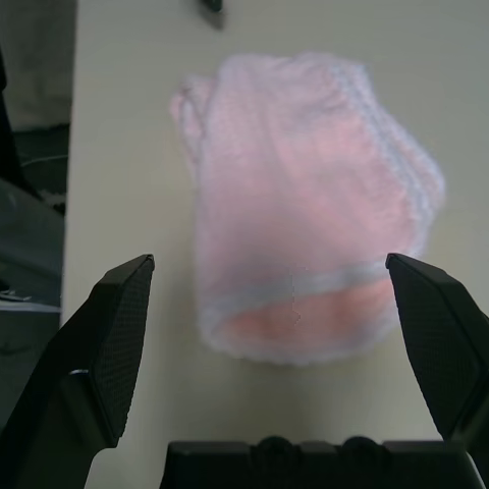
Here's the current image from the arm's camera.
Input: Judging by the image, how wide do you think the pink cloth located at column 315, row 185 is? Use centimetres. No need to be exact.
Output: about 15 centimetres
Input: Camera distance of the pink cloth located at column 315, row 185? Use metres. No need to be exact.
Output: about 0.23 metres
